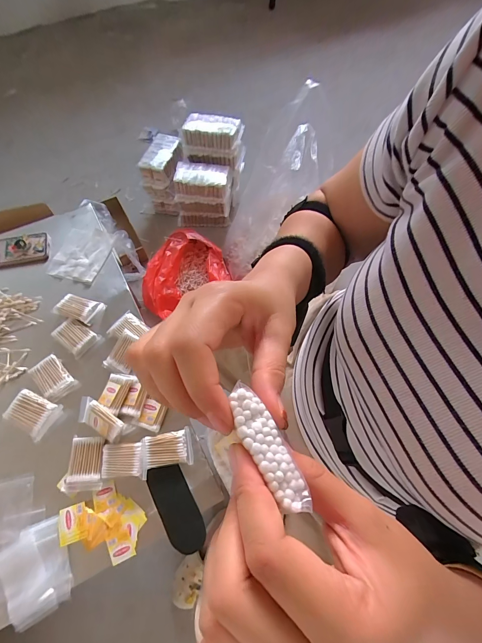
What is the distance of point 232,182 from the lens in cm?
118.6

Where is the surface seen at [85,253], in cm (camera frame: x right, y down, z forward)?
(-36.6, -15.7, 71.3)

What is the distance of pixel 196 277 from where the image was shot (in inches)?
45.64

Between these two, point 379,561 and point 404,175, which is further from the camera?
point 404,175

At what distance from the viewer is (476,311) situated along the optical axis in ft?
0.604

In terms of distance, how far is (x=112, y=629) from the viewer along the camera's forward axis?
0.766 metres

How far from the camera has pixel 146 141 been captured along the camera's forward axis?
1.463 meters

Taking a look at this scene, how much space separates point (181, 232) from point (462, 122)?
1063 mm

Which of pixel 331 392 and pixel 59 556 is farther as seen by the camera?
pixel 59 556

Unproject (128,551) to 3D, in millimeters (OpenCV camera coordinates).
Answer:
(-184, 377, 457)

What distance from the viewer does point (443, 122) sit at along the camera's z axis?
19.3 cm

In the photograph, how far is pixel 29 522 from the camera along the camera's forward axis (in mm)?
468

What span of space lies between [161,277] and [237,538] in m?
1.046

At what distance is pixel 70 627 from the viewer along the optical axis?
2.449 ft

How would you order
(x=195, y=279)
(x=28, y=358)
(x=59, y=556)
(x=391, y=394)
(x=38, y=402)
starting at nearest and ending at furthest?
(x=391, y=394) → (x=59, y=556) → (x=38, y=402) → (x=28, y=358) → (x=195, y=279)

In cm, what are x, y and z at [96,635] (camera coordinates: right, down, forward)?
(-39.8, 86.5, 75.2)

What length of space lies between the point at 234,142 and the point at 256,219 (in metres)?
0.291

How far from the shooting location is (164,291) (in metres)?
1.077

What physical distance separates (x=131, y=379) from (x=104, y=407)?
6.7cm

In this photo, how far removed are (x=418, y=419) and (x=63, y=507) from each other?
0.568 metres

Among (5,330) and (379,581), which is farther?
(5,330)

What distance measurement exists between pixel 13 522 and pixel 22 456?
10.7 centimetres

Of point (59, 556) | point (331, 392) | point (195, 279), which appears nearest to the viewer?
point (331, 392)
